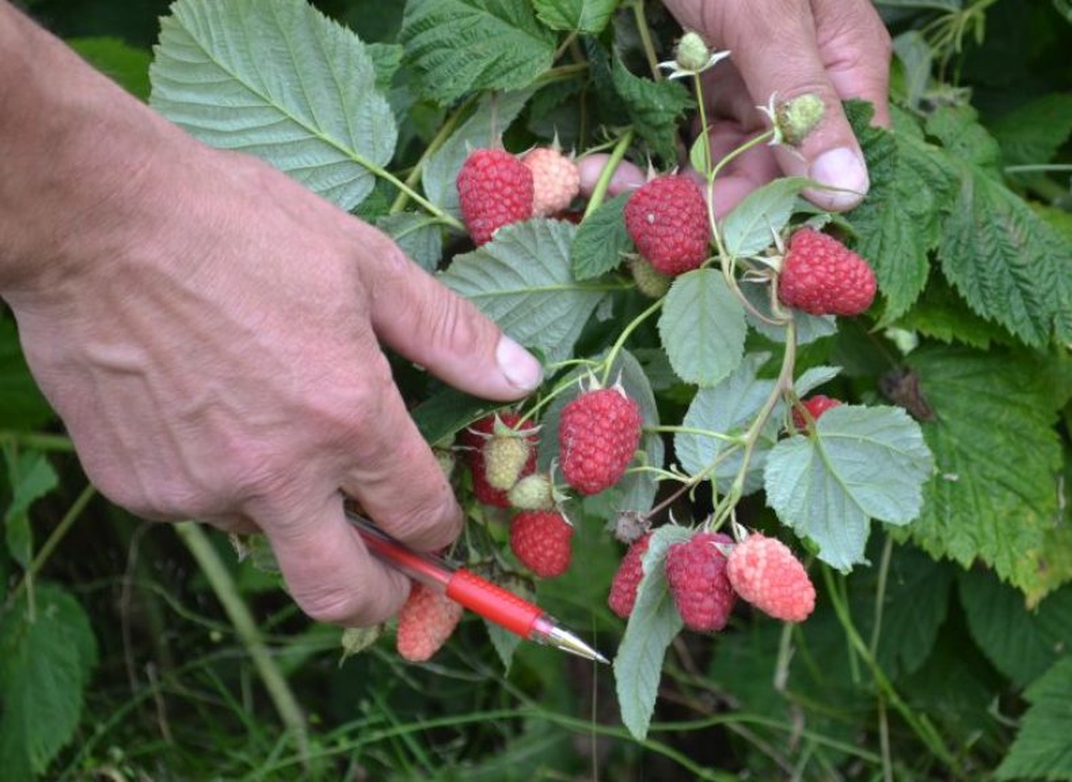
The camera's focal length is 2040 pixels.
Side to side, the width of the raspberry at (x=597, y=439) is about 0.02m.
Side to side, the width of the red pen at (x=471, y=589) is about 0.01m.
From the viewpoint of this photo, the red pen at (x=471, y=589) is 0.60m away.
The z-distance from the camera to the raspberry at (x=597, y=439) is 0.55m.
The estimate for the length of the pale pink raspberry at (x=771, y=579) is 0.03m.
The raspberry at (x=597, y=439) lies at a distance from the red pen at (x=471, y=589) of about 0.08m.
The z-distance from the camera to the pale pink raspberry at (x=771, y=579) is 0.54m.
